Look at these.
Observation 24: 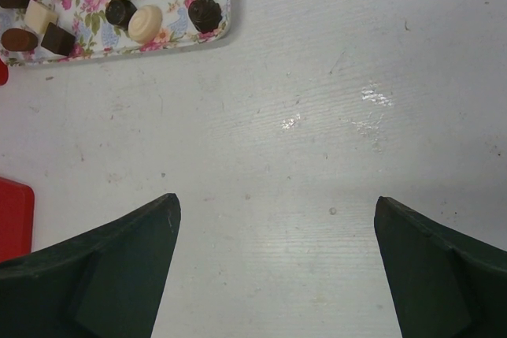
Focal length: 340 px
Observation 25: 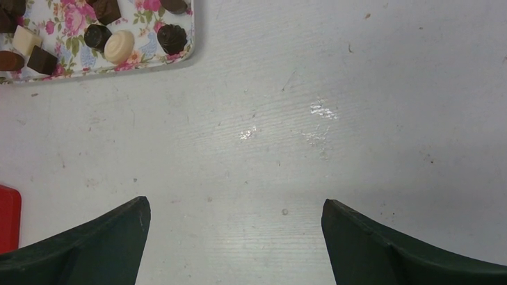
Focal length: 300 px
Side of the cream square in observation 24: left.
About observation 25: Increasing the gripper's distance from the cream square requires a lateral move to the right.
